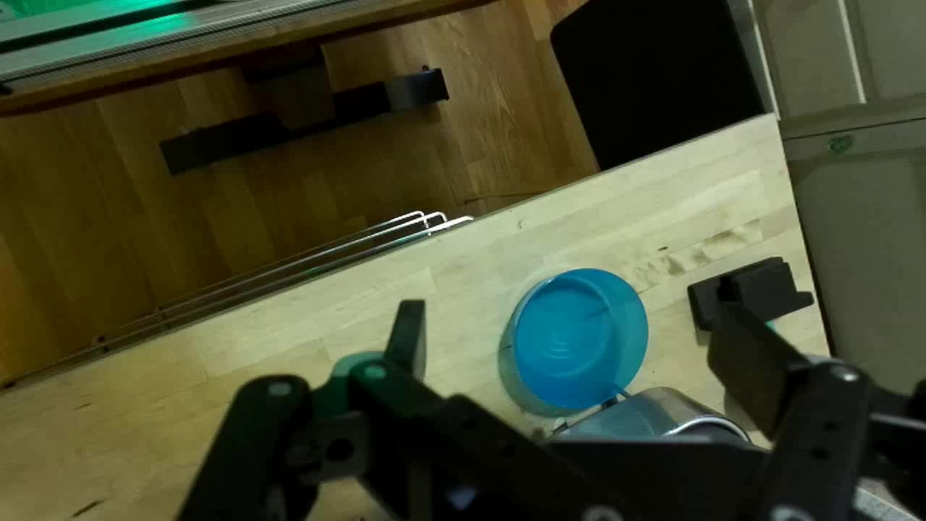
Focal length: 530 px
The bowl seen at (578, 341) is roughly 11.5 cm across.
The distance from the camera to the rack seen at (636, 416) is 40.8 cm.
